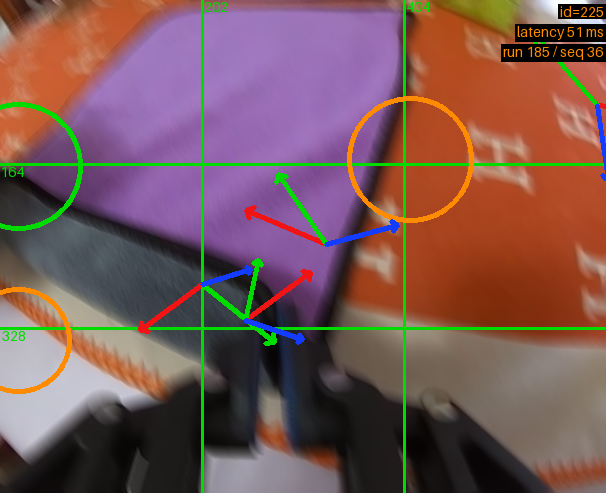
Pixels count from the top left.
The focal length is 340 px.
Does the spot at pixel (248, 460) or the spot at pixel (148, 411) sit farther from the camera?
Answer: the spot at pixel (248, 460)
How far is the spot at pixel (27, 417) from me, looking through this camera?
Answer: about 145 mm
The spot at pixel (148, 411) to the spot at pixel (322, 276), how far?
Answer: about 114 mm
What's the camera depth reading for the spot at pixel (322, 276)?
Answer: about 171 mm
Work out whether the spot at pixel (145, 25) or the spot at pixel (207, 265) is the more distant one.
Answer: the spot at pixel (145, 25)
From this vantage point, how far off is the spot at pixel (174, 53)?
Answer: about 269 mm
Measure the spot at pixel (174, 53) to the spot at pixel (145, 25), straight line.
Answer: about 124 mm
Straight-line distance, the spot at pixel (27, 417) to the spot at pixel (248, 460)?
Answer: about 149 mm
